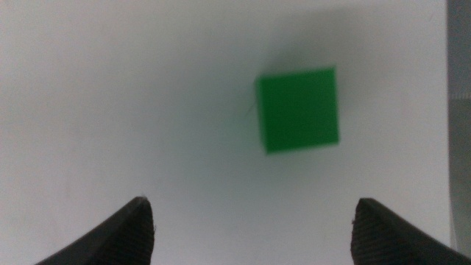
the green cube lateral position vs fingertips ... 0.034 m right
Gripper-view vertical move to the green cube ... Up
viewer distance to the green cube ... 0.211 m
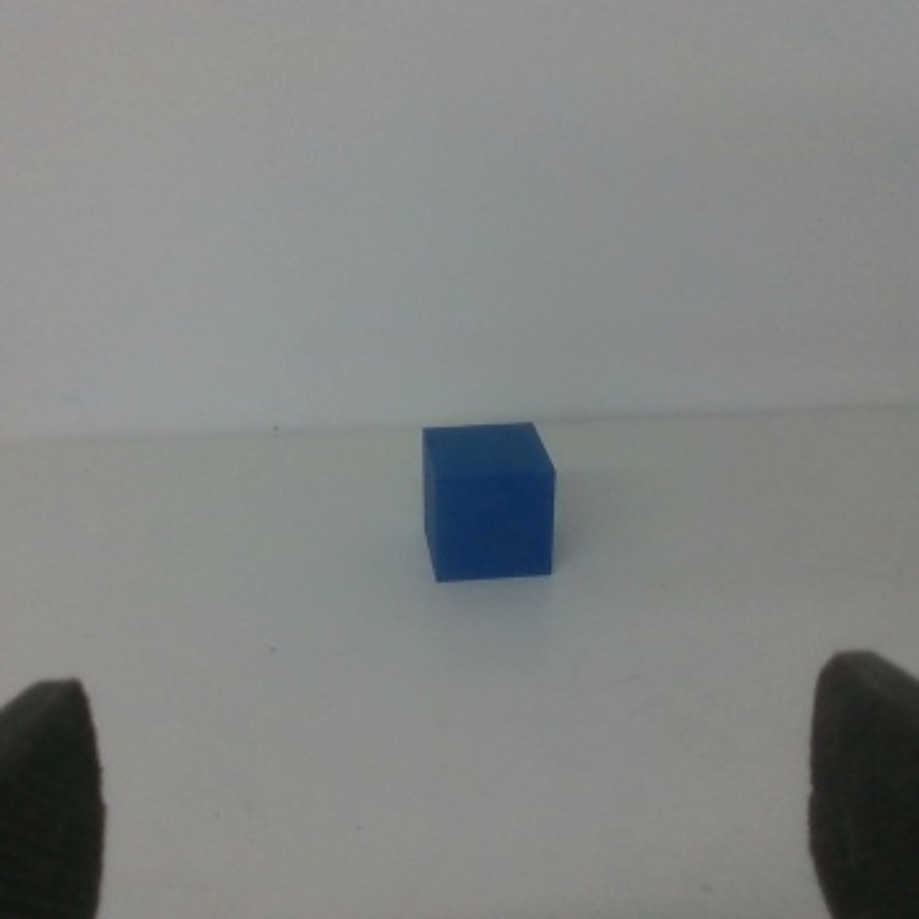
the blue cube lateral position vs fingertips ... 0.022 m right
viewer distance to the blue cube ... 0.488 m
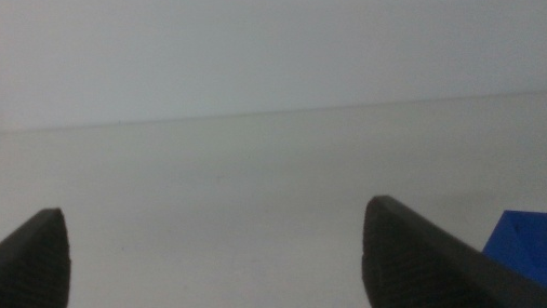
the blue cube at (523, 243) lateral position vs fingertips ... 0.242 m right
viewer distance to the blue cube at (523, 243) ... 0.378 m
